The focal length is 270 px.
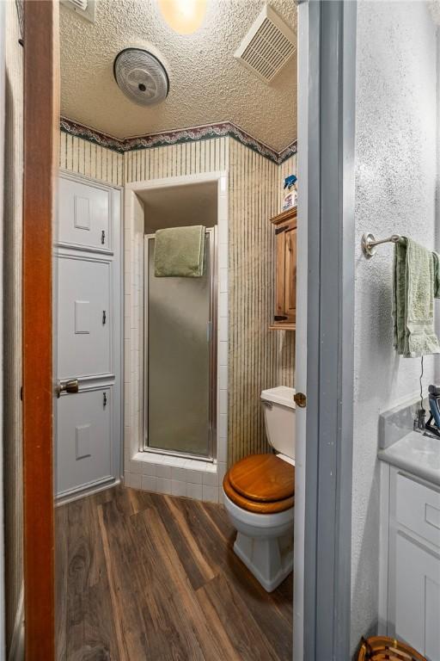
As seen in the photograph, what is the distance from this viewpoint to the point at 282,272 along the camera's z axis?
1.70 meters

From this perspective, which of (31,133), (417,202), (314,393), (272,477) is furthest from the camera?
(272,477)

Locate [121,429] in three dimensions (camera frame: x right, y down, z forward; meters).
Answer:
(-0.72, 0.72, 1.97)

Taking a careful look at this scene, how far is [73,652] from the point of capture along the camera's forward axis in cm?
96

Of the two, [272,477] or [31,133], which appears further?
[272,477]

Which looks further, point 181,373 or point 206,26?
point 181,373

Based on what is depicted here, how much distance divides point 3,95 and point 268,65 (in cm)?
139

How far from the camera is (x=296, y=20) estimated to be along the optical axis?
1.17 meters

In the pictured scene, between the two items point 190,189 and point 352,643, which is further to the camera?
point 190,189

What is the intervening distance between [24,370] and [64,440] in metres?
1.62

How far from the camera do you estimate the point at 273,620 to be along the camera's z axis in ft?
3.53

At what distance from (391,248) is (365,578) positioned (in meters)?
1.07

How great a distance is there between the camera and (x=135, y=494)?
6.12ft

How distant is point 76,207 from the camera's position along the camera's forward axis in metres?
1.77

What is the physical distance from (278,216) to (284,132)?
2.01ft

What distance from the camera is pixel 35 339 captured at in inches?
17.9

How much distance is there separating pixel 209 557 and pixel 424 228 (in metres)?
1.86

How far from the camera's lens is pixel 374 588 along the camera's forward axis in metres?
0.88

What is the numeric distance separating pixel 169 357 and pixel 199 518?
109 centimetres

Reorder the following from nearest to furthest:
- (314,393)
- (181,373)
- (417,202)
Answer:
(314,393), (417,202), (181,373)

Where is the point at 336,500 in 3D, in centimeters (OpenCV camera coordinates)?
(31, 45, 72)

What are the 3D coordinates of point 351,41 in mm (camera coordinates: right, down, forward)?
(344, -756, 709)

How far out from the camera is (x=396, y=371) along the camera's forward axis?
1.00 metres
